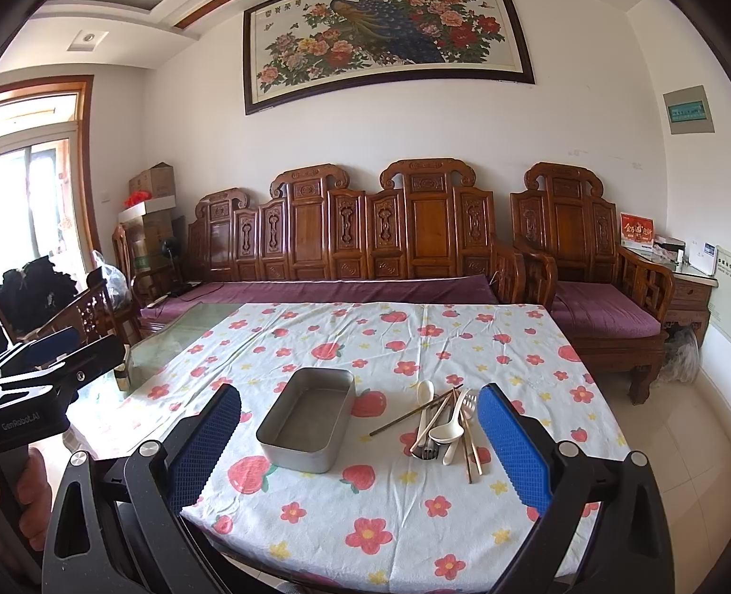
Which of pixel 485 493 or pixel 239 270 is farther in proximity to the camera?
pixel 239 270

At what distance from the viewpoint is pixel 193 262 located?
1.939m

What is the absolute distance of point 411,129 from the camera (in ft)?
4.655

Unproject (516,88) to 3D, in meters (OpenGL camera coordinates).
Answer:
(0.854, 1.182, -1.163)

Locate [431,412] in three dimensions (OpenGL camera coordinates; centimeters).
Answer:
(11.9, -20.5, -48.5)

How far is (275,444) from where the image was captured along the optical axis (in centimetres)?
43.3

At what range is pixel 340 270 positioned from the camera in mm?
1661

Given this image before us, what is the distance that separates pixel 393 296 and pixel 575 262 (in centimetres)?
104.3

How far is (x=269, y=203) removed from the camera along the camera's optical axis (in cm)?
172.2

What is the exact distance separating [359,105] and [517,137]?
912 millimetres

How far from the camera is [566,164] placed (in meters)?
1.235

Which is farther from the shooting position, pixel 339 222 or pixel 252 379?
pixel 339 222

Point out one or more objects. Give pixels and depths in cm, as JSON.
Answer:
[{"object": "cloth", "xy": [399, 499], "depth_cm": 32.5}, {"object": "fork", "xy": [470, 404], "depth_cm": 48.1}, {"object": "utensils", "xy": [444, 430], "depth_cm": 43.1}, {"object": "tin", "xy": [309, 425], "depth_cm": 47.7}]

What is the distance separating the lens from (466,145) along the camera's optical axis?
4.511 ft

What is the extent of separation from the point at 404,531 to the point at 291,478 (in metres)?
0.186

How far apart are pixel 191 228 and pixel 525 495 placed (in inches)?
93.74

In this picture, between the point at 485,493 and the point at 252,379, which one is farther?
the point at 252,379

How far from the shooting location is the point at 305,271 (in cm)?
171.5
